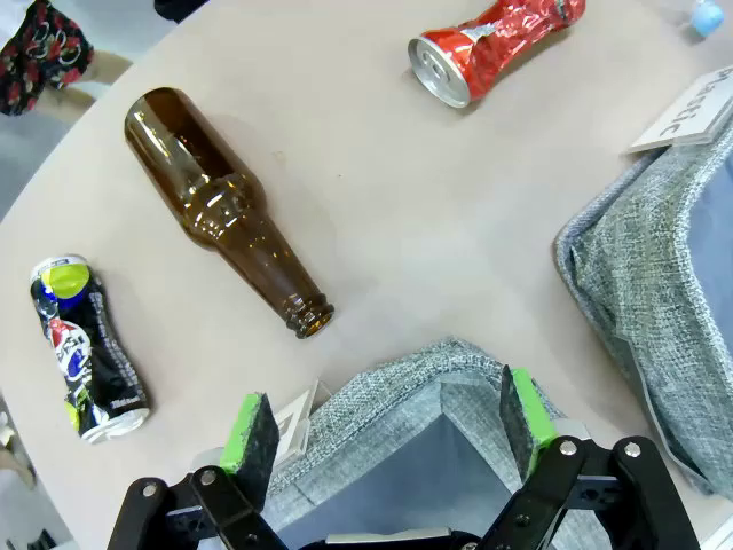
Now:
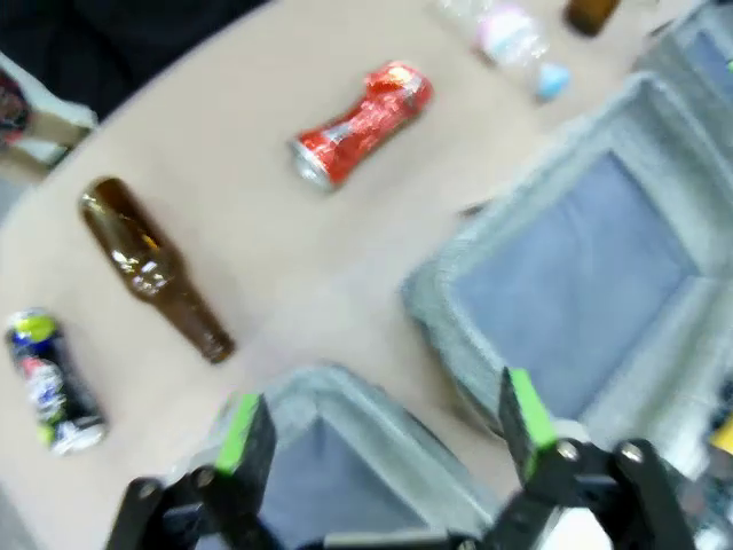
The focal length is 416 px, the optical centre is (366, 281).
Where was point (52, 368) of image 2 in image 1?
[78, 333]
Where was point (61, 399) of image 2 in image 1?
[88, 374]
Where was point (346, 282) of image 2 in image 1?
[486, 232]
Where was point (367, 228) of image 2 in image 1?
[513, 163]
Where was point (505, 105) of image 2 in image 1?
[661, 36]
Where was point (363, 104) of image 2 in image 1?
[505, 8]
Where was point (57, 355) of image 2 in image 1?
[92, 316]
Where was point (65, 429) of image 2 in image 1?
[96, 412]
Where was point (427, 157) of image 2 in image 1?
[583, 82]
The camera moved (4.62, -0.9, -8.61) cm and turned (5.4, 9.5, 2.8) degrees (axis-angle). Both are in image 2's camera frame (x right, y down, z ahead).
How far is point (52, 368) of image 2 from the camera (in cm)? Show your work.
In image 1: (78, 333)
Lens distortion: too large to triangulate
Depth by eye ≈ 28.0 cm
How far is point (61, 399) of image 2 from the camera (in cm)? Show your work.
In image 1: (88, 374)
Lens distortion: too large to triangulate
Depth by eye ≈ 27.1 cm
